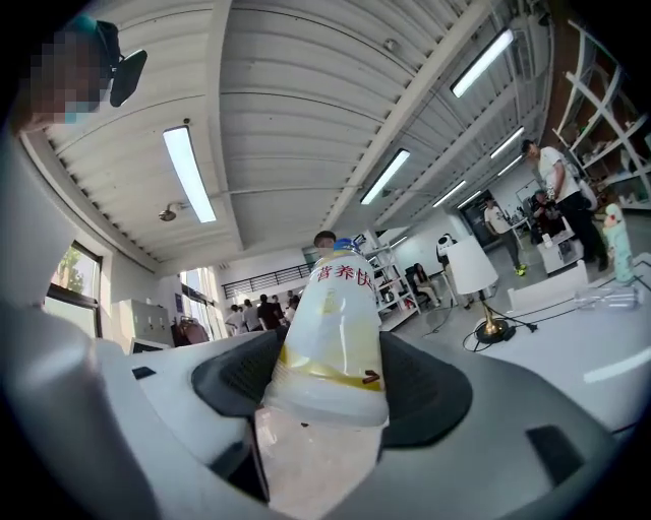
| farther from camera (pixel (230, 259) vs pixel (394, 127)) | pixel (230, 259) |
| pixel (395, 310) behind pixel (380, 145) (depth) (metres) | 2.16 |
| pixel (464, 335) depth value (metres) | 1.50 |
